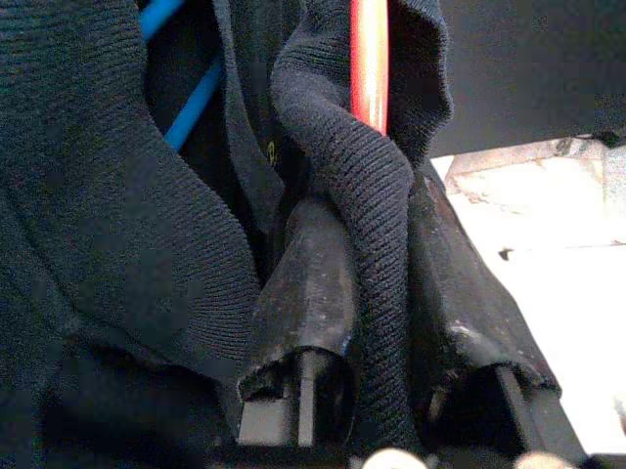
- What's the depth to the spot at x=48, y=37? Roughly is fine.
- Around 76 millimetres.
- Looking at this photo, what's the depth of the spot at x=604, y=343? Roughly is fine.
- Around 797 millimetres.
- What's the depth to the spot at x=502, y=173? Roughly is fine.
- Around 964 millimetres.
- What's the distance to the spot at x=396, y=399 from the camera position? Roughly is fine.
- Around 63 millimetres.
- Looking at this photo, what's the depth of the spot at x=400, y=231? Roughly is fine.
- Around 65 millimetres.
